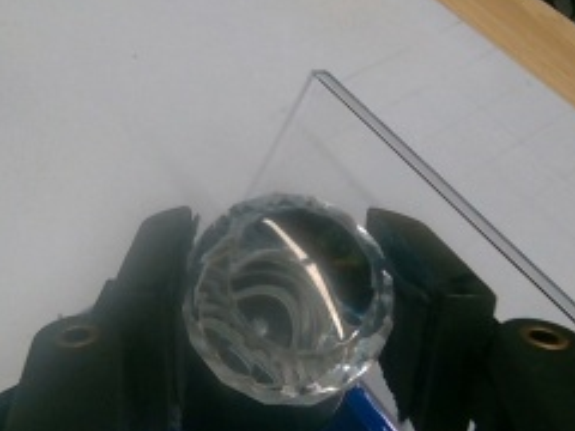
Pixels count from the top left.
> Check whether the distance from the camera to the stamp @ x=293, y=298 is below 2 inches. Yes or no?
no
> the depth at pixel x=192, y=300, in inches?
3
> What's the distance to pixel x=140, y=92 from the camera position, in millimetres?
294
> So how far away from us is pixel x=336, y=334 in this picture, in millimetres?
82
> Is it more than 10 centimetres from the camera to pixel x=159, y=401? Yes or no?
no
